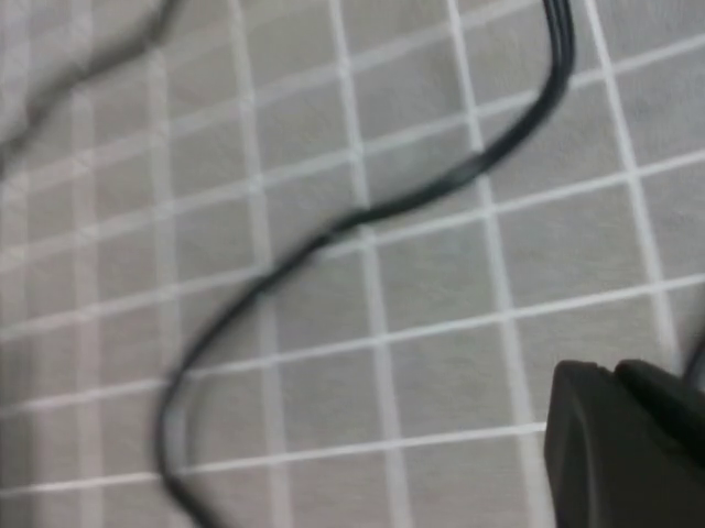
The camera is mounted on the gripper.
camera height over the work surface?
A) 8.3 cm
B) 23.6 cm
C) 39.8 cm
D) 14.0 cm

B

